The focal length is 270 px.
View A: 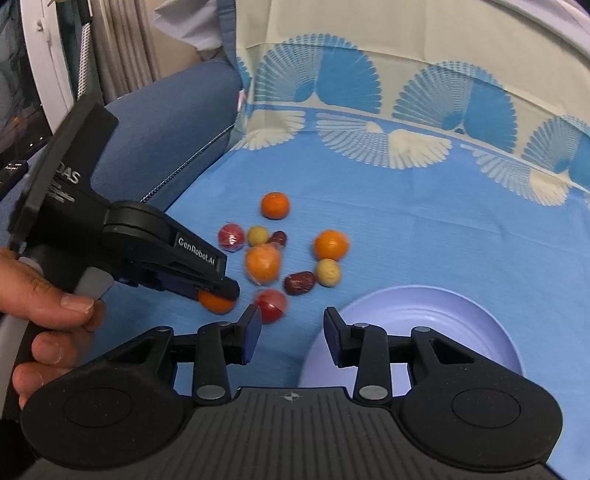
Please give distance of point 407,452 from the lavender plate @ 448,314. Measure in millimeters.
~231 mm
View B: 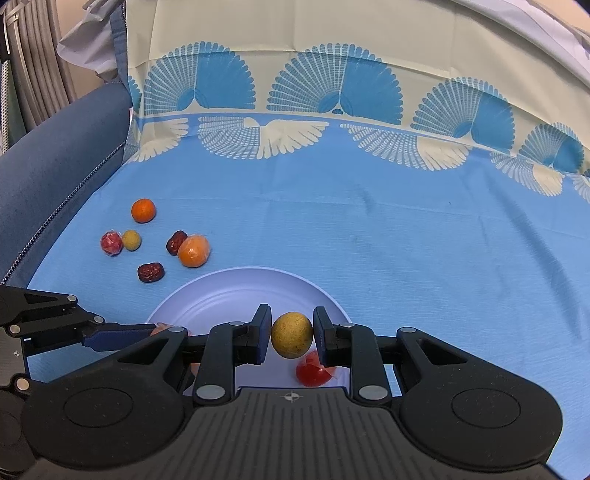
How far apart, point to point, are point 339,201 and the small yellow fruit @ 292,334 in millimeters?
About 274 mm.
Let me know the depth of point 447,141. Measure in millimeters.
Maybe 481 mm.
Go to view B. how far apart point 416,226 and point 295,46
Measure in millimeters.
About 406 mm.
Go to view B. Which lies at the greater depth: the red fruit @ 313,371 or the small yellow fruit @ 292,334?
Looks like the red fruit.
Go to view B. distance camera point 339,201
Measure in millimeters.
It's 371 mm away.
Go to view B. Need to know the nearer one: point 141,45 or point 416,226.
Point 416,226 is in front.
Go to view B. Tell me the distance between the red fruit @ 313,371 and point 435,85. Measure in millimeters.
My estimate is 560 mm.
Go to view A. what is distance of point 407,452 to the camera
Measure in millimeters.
37 mm or so.
